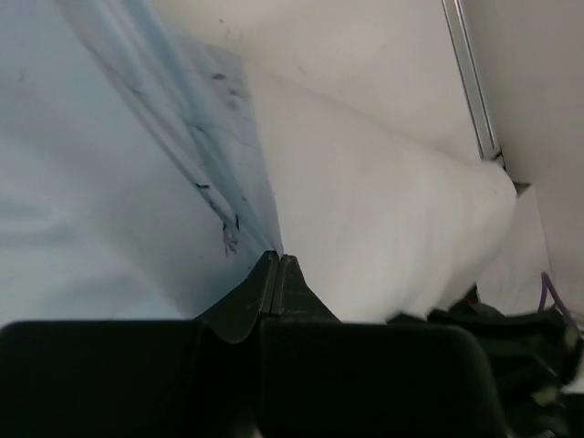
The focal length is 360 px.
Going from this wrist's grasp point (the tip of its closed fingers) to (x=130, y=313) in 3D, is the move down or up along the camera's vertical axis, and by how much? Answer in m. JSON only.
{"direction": "down", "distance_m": 0.057}

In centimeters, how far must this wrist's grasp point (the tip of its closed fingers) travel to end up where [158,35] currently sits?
20.2

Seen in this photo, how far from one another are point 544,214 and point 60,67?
0.725 m

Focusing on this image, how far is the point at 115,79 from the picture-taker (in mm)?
260

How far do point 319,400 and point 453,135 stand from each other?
55.7 centimetres

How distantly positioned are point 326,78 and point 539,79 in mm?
339

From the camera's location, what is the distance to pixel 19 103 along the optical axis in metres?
0.255

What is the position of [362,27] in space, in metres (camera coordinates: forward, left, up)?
(0.415, -0.083, 0.227)

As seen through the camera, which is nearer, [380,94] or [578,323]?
[380,94]

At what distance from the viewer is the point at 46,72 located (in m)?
0.256

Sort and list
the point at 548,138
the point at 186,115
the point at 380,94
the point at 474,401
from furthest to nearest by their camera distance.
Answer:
1. the point at 548,138
2. the point at 380,94
3. the point at 186,115
4. the point at 474,401

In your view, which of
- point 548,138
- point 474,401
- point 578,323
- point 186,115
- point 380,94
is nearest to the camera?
point 474,401

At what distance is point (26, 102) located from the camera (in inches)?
10.07

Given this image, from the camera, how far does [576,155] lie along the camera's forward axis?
53.0 cm

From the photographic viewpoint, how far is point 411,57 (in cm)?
45.7

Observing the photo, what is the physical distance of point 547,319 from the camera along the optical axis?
0.252 meters

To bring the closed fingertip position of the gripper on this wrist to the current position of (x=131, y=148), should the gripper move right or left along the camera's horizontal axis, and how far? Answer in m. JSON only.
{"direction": "left", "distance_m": 0.115}

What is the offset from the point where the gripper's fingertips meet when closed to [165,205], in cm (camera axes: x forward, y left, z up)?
(12.6, 9.1, 2.9)

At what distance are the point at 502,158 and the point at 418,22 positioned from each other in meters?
0.289

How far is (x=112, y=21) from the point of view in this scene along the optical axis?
9.87 inches

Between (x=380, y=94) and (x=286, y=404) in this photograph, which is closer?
(x=286, y=404)

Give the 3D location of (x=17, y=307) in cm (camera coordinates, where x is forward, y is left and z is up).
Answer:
(27.2, 21.1, -6.6)

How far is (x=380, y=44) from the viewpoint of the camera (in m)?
0.431

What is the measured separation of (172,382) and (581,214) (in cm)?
72.4

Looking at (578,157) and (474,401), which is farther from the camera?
(578,157)

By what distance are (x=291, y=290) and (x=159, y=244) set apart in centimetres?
20.8

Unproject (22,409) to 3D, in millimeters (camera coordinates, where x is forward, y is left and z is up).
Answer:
(29, 22, -15)
